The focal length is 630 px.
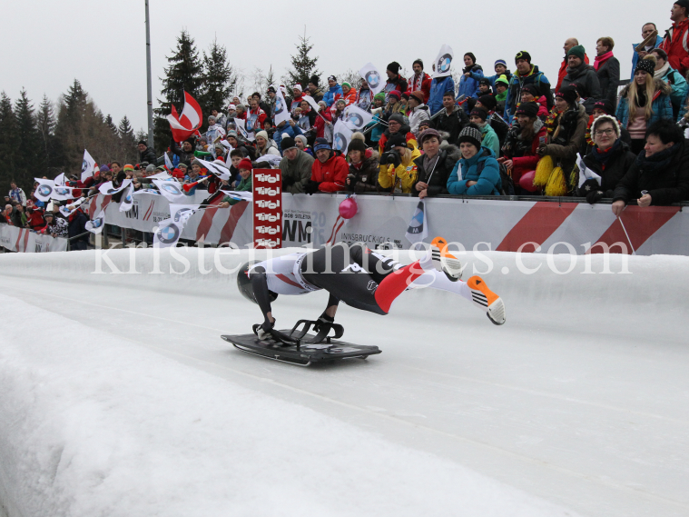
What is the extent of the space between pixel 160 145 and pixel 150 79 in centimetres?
1639

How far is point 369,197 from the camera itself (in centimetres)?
656

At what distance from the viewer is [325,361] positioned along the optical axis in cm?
316

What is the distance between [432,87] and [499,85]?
108 centimetres

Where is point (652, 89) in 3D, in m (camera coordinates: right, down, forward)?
(2.57, -1.41, 5.20)

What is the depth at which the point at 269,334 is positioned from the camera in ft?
11.7

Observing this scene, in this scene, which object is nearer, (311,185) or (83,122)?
(311,185)

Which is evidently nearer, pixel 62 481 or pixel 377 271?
pixel 62 481

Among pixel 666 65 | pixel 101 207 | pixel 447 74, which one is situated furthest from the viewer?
pixel 101 207

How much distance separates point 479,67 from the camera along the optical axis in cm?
843

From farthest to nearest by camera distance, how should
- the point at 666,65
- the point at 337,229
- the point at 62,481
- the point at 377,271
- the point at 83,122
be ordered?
1. the point at 83,122
2. the point at 337,229
3. the point at 666,65
4. the point at 377,271
5. the point at 62,481

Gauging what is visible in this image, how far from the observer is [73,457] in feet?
3.67

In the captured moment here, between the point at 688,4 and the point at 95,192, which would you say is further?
the point at 95,192

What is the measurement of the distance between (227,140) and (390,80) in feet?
11.5

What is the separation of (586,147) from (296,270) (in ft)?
10.5

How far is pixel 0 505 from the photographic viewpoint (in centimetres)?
165

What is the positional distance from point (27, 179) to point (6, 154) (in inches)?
98.0

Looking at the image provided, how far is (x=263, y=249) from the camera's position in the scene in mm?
6167

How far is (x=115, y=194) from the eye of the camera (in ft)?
41.3

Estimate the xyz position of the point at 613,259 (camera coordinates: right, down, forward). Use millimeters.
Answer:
(1584, 5, 3676)

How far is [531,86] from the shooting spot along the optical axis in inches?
255

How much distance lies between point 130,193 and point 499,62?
7.13m

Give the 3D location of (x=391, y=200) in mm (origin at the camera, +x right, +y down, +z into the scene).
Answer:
(475, -582, 6302)
